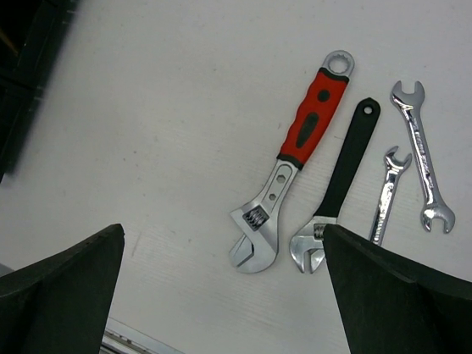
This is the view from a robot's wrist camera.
Suppose a bug flipped the camera feed horizontally. Would the small silver wrench at x=396, y=167 then show up to the left or right of the red-handled adjustable wrench at x=252, y=253? -> left
Suppose the red-handled adjustable wrench at x=252, y=253 slid a tiny bit right within the picture. Would its on-screen distance from the small silver wrench at x=396, y=167 grow? -> no
Going from the top of the image toward the bottom, which do you get to later: the red-handled adjustable wrench at x=252, y=253 or the small silver wrench at x=396, y=167? -> the red-handled adjustable wrench
